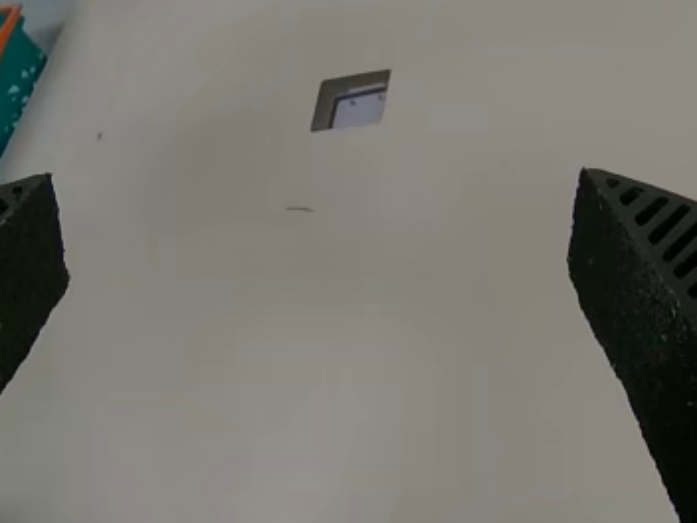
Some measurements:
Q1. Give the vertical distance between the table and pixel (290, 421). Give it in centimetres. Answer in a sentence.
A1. Relative to the table, the height of pixel (290, 421) is 0.0cm.

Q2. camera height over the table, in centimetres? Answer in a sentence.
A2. The camera is 41.7cm above the table.

